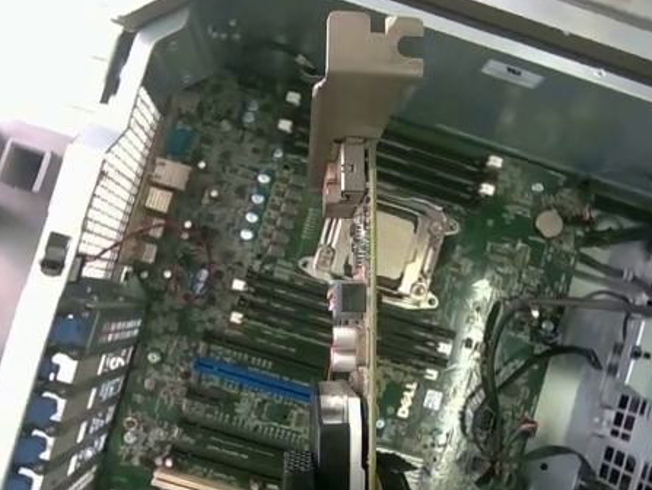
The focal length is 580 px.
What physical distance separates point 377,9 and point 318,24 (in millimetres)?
47

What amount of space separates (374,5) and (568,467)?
35.1cm

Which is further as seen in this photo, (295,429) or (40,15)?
(40,15)

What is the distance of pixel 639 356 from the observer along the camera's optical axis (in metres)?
0.333

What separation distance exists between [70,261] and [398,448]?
26.0 centimetres

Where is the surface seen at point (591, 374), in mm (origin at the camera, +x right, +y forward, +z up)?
(200, 426, -97)

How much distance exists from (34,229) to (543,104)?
0.348m

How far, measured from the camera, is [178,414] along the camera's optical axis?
1.285ft

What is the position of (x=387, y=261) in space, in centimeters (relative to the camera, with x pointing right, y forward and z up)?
(4.3, 40.5, -1.2)

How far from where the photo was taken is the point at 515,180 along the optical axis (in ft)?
1.392

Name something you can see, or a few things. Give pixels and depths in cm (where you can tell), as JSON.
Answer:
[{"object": "gpu", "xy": [350, 376]}, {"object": "processor socket", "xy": [398, 250], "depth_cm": 40.7}]

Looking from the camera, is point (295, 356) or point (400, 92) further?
point (295, 356)

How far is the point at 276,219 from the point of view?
0.409 metres

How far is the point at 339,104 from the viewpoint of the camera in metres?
0.140

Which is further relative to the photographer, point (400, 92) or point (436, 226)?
point (436, 226)

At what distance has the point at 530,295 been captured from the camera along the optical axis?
0.417 metres

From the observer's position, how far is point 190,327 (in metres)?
0.398

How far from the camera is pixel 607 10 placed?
18.22 inches
